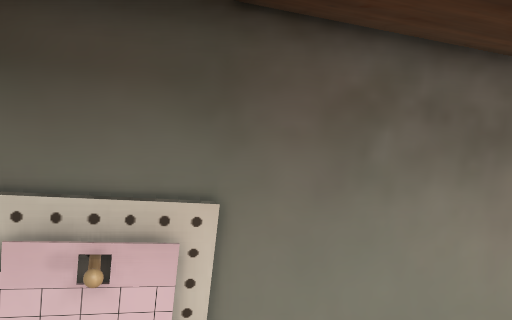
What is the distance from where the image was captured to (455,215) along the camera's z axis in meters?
0.442

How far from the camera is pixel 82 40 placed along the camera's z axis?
311 mm

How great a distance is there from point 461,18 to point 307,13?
11.3 cm

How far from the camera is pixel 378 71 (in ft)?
1.277

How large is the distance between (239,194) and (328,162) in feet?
0.278

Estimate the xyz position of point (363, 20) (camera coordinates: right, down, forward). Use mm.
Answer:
(86, -111, 352)

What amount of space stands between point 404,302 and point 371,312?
3.8 centimetres

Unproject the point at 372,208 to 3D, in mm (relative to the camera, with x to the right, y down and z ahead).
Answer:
(109, 45, 410)

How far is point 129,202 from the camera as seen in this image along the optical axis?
327 mm

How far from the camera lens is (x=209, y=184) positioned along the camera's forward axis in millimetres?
357

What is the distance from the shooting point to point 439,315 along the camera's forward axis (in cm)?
45.6

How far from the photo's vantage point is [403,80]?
39.9cm

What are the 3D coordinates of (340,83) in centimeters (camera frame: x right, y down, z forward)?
(7.3, -6.6, 38.0)

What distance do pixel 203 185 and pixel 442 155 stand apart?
235 millimetres

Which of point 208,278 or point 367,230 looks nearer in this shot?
point 208,278

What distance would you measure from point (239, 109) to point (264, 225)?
10.2 cm

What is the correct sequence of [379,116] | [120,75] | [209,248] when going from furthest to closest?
[379,116]
[209,248]
[120,75]

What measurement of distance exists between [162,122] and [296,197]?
5.18 inches

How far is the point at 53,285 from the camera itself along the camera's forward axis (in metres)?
0.299

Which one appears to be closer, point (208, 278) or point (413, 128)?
point (208, 278)

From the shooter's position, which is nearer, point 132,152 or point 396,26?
point 132,152

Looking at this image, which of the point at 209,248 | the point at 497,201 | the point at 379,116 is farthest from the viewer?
the point at 497,201

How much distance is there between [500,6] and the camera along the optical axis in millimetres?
267
